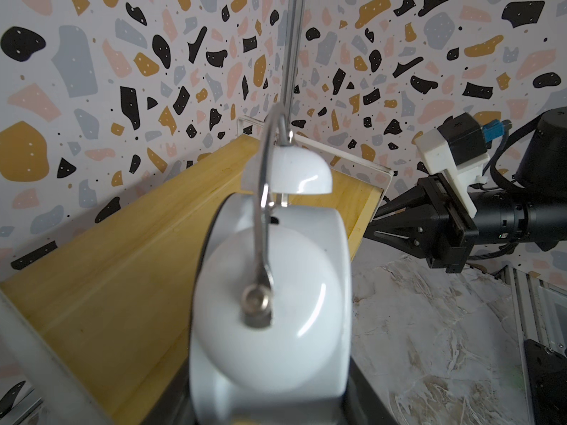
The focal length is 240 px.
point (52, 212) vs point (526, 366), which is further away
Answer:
point (526, 366)
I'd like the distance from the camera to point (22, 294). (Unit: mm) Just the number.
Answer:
145
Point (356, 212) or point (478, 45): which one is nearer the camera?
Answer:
point (356, 212)
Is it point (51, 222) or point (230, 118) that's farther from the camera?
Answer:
point (230, 118)
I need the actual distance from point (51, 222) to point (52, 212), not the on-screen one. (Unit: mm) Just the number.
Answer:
14
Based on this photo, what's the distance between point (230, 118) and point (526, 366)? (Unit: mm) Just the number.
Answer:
788
